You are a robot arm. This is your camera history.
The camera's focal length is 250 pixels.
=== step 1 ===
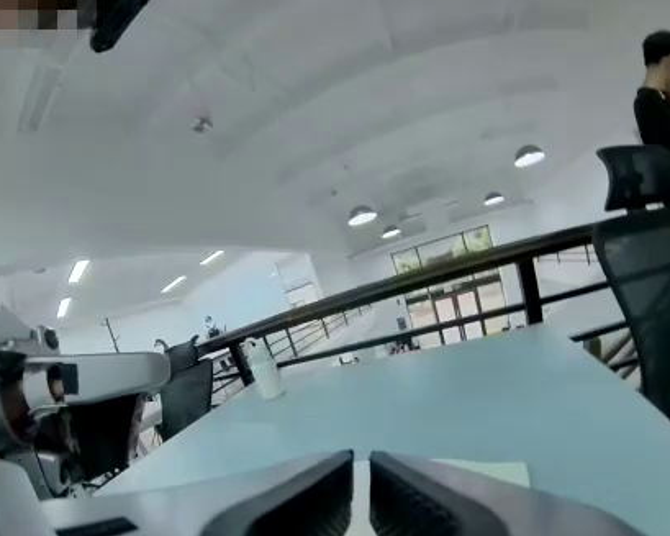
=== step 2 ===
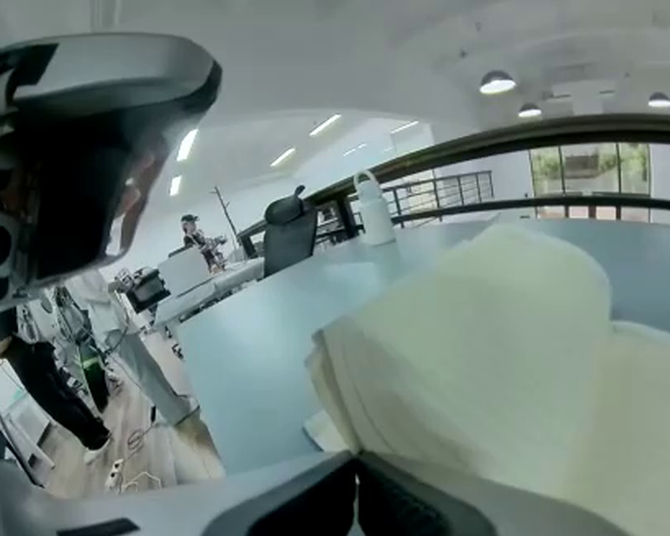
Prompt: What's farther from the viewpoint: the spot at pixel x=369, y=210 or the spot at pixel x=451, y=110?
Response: The spot at pixel x=451, y=110.

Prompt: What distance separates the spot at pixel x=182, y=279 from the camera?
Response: 1.63 m.

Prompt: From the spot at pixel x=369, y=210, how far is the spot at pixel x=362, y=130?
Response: 5.63 m.

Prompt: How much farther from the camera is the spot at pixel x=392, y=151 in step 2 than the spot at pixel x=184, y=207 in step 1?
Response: 2.26 m.

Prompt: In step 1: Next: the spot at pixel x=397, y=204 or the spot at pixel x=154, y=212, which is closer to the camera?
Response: The spot at pixel x=154, y=212.

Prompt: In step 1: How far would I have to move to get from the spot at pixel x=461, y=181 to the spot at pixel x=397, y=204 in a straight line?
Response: 1.73 m.

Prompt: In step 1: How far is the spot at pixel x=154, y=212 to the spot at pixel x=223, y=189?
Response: 1.19 m.

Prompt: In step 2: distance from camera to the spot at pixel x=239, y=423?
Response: 0.19 m.

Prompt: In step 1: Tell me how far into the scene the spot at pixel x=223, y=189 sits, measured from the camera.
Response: 3.70 m.

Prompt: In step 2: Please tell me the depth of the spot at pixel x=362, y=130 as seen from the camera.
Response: 5.49 m.

